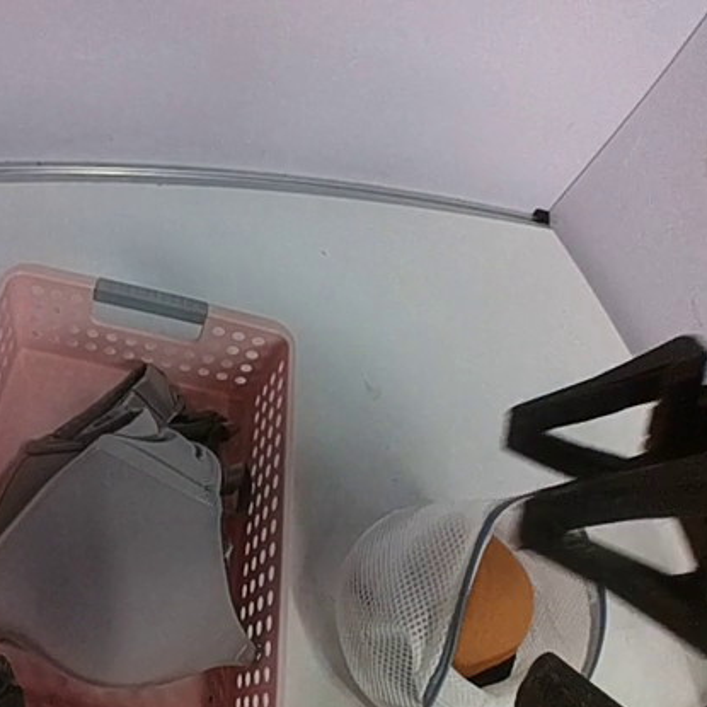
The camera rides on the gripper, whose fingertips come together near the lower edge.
(1) Please estimate how far the grey cloth garment near x=104, y=580 lies ahead of the gripper tips along its pointing axis. A rough figure will do. Spell it out.
Solution: One hundred fifty-six millimetres.
(2) How far to the side of the end effector does the grey cloth garment near x=104, y=580 lie? A rough figure will do. Spell it out.
Solution: Eighty-nine millimetres to the left.
